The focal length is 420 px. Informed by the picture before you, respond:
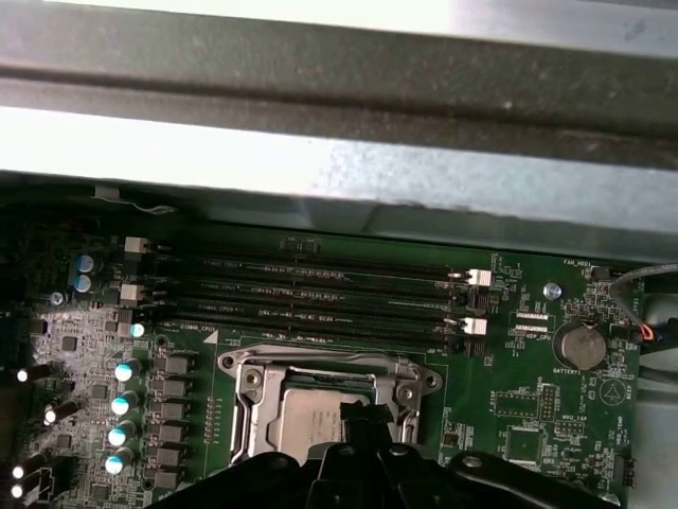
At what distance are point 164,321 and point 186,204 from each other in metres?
0.06

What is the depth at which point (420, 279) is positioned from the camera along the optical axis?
0.628 ft

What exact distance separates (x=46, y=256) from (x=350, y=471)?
17.7cm

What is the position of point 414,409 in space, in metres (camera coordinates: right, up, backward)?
(0.034, -0.067, -0.187)

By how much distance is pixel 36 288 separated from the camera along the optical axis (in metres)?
0.19

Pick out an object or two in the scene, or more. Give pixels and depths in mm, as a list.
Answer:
- case wall (318, 159): 45 mm
- cpu cover (248, 399): 189 mm

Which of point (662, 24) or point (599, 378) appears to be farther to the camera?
point (662, 24)

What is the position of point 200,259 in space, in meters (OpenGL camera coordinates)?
(-0.064, 0.000, -0.193)

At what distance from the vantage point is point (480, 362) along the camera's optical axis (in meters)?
0.19

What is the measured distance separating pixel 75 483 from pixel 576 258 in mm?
255

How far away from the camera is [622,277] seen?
0.17 m

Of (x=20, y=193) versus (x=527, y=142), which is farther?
(x=20, y=193)

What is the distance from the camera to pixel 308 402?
18.5cm

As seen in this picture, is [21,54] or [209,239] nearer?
[21,54]

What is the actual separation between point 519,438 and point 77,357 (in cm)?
20.9

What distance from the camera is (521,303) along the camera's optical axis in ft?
0.64

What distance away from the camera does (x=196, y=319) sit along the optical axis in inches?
7.55

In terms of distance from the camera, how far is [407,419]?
0.19 metres
